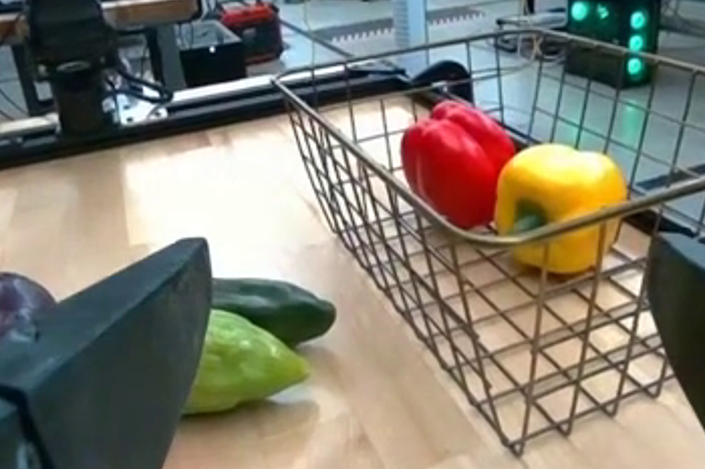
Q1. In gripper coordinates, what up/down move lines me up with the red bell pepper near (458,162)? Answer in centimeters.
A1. Move 10.7 centimeters down.

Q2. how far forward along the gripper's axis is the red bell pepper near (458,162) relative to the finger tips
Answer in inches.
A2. 13.0 inches more.

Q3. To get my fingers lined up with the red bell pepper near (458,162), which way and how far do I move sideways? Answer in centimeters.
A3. About 5.2 centimeters right.

